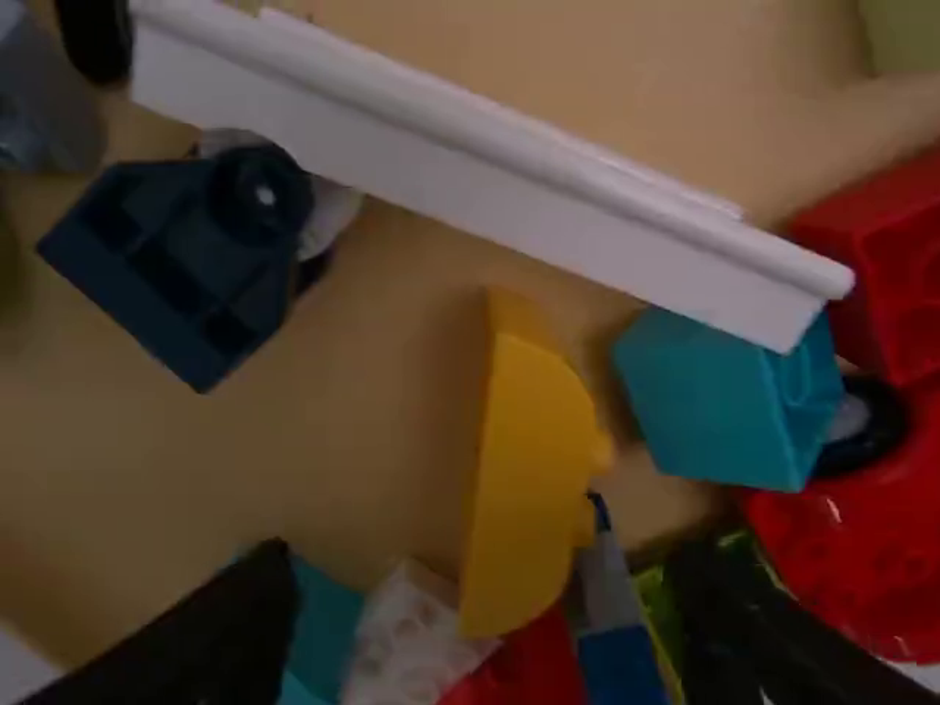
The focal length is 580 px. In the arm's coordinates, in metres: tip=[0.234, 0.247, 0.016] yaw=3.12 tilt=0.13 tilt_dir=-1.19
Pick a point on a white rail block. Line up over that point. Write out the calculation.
White rail block: pixel (470, 165)
Where the gripper would land: (488, 526)
Gap right in the picture: about -0.001 m
Gap up in the picture: about 0.062 m
Picture right, in the arm's axes = (cos(yaw), sin(yaw)) = (cos(3.12), sin(3.12)) = (-1.000, 0.022)
Picture up, in the arm's axes = (-sin(yaw), cos(yaw)) = (-0.022, -1.000)
Move = gap right * picture right + gap up * picture up = -0.001 * (-1.000, 0.022) + 0.062 * (-0.022, -1.000) = (0.000, -0.062) m
Target = tip + move = (0.234, 0.247) + (0.000, -0.062) = (0.234, 0.185) m
Length of the move = sqrt(0.000^2 + (-0.062)^2) = 0.062 m
Lined up to begin with (within 0.02 m)? 0.062 >= 0.02, so no
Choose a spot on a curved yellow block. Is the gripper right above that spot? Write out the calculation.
Curved yellow block: pixel (528, 476)
Where the gripper would land: (488, 526)
Gap right in the picture: about 0.007 m
Gap up in the picture: about 0.010 m
Picture right, in the arm's axes = (cos(yaw), sin(yaw)) = (cos(3.12), sin(3.12)) = (-1.000, 0.022)
Picture up, in the arm's axes = (-sin(yaw), cos(yaw)) = (-0.022, -1.000)
Move = gap right * picture right + gap up * picture up = 0.007 * (-1.000, 0.022) + 0.010 * (-0.022, -1.000) = (-0.007, -0.010) m
Target = tip + move = (0.234, 0.247) + (-0.007, -0.010) = (0.227, 0.237) m
Length of the move = sqrt((-0.007)^2 + (-0.010)^2) = 0.012 m
Lined up (within 0.02 m)? 0.012 < 0.02, so yes
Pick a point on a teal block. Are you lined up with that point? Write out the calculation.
Teal block: pixel (713, 394)
Where the gripper would land: (488, 526)
Gap right in the picture: about 0.042 m
Gap up in the picture: about 0.022 m
Picture right, in the arm's axes = (cos(yaw), sin(yaw)) = (cos(3.12), sin(3.12)) = (-1.000, 0.022)
Picture up, in the arm's axes = (-sin(yaw), cos(yaw)) = (-0.022, -1.000)
Move = gap right * picture right + gap up * picture up = 0.042 * (-1.000, 0.022) + 0.022 * (-0.022, -1.000) = (-0.042, -0.021) m
Target = tip + move = (0.234, 0.247) + (-0.042, -0.021) = (0.192, 0.226) m
Length of the move = sqrt((-0.042)^2 + (-0.021)^2) = 0.047 m
Lined up (within 0.02 m)? 0.047 >= 0.02, so no
